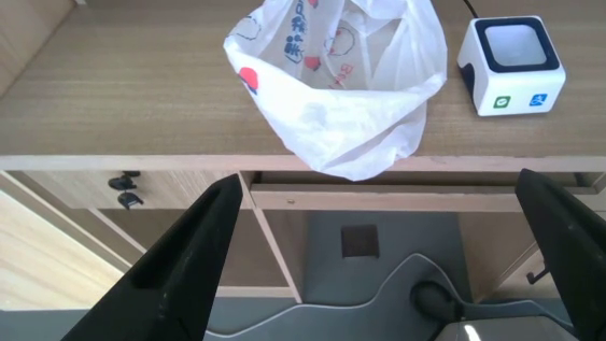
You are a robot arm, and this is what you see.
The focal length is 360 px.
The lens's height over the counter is 323 mm.
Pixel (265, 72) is 97 mm above the counter.
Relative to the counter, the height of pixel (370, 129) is 44 mm.
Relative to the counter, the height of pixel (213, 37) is 0 mm.
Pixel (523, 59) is 61 mm above the counter.
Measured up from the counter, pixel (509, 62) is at 60 mm.
